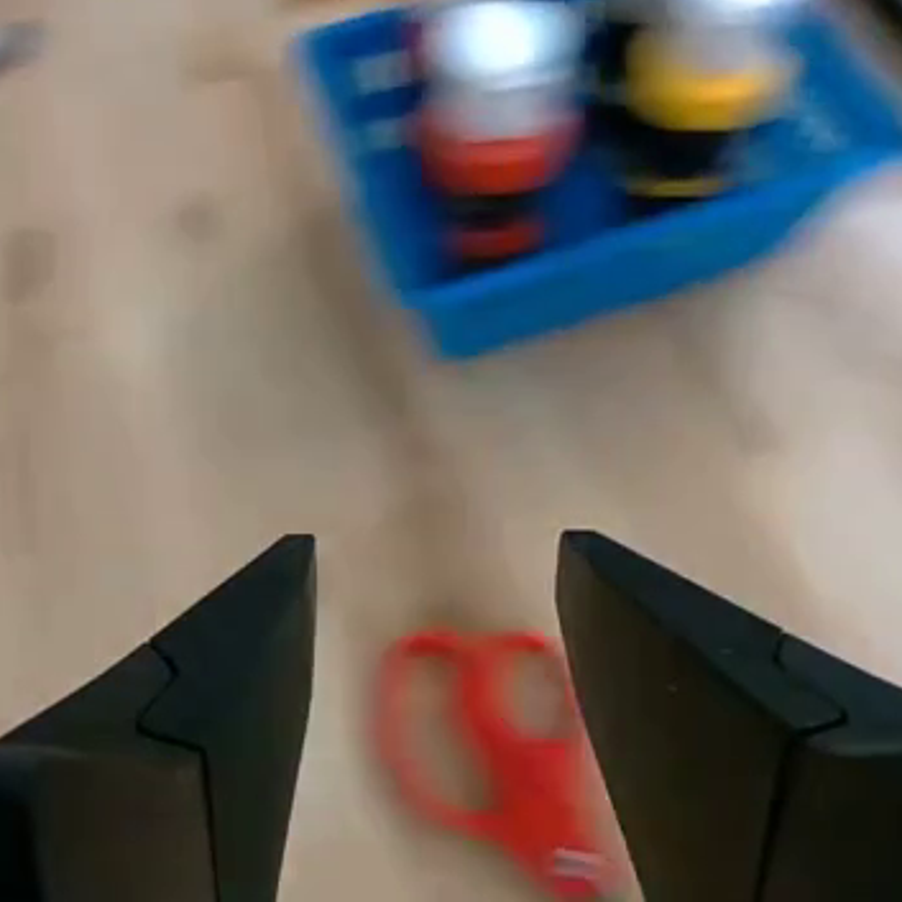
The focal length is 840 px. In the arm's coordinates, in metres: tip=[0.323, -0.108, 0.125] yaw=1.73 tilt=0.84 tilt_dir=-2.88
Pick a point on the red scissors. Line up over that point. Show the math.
Red scissors: pixel (496, 747)
Where the gripper would land: (474, 725)
Gap right in the image: about 0.006 m
Gap up in the image: about -0.005 m
Image right, in the arm's axes = (cos(yaw), sin(yaw)) = (cos(1.73), sin(1.73)) = (-0.159, 0.987)
Image up, in the arm's axes = (-sin(yaw), cos(yaw)) = (-0.987, -0.159)
Move = gap right * image right + gap up * image up = 0.006 * (-0.159, 0.987) + (-0.005) * (-0.987, -0.159) = (0.004, 0.007) m
Target = tip + move = (0.323, -0.108) + (0.004, 0.007) = (0.327, -0.101) m
Length of the move = sqrt(0.004^2 + 0.007^2) = 0.008 m
Lined up before moving (within 0.02 m)? 0.008 < 0.02, so yes
